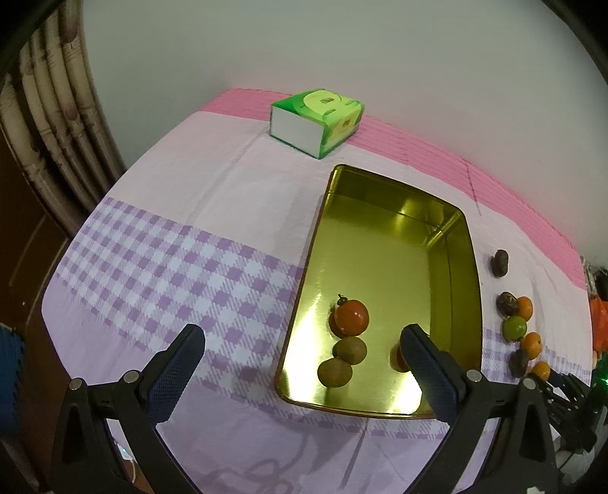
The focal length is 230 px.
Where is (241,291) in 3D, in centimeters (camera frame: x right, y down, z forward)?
(-5.5, 3.0, 20.6)

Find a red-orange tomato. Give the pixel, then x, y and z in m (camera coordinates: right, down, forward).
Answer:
[352,318], at (0.040, 0.048, 0.181)

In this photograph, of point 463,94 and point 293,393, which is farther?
point 463,94

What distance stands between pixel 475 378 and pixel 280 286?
0.583ft

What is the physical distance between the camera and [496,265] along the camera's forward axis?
249 millimetres

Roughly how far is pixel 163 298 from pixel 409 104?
0.520m

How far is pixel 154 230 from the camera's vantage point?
225 millimetres

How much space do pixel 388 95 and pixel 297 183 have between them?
0.305 m

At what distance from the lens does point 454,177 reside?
35.7 cm

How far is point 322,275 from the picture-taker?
22.3 centimetres

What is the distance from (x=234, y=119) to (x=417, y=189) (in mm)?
322

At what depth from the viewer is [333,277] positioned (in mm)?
224

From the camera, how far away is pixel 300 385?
0.172m

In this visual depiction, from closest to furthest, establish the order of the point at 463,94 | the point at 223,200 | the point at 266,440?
the point at 266,440 → the point at 223,200 → the point at 463,94

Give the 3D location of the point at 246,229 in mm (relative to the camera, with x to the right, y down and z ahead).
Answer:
(-58, -30, 239)

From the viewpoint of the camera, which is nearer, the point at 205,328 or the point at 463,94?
the point at 205,328

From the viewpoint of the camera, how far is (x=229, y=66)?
38.5 cm

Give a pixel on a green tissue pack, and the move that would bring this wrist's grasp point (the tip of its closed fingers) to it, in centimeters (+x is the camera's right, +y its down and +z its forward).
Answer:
[318,121], offset (2.0, -21.2, 13.6)

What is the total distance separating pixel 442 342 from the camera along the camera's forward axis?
0.667 ft
